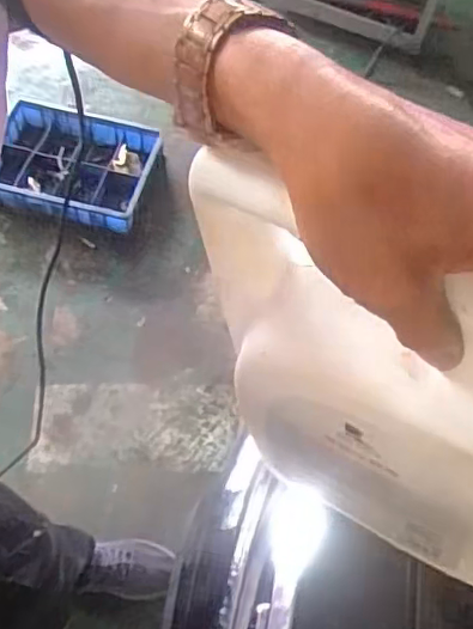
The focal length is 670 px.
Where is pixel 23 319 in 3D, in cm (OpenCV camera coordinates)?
(-50.0, 1.1, 159.6)

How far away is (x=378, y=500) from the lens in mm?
371

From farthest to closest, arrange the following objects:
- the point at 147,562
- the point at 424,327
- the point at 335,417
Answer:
1. the point at 147,562
2. the point at 335,417
3. the point at 424,327

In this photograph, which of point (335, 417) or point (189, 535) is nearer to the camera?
point (335, 417)

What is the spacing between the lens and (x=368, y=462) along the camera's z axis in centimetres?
33.0

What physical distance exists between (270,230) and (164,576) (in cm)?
116.0

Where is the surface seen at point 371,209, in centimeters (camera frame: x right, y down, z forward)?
(4.2, -3.3, 20.6)

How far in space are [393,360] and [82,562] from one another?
1088 millimetres

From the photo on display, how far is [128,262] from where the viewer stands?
1682 mm

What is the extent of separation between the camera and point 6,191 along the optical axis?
1.656 meters

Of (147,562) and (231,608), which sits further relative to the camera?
(147,562)

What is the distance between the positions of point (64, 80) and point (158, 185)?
43.3 cm

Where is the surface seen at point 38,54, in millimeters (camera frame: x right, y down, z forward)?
(-539, -712, 1804)

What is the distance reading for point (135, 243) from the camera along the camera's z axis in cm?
169.8

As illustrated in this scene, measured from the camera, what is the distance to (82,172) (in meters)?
1.729

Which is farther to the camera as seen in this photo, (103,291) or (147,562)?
(103,291)

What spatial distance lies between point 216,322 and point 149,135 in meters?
0.563

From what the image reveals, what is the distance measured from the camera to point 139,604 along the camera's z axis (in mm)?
1293

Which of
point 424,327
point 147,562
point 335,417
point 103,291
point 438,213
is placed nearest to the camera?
point 438,213

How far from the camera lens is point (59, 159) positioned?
174.5 centimetres

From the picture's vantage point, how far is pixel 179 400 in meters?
1.523

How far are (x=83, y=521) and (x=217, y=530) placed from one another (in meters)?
0.268

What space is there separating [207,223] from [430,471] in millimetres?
149
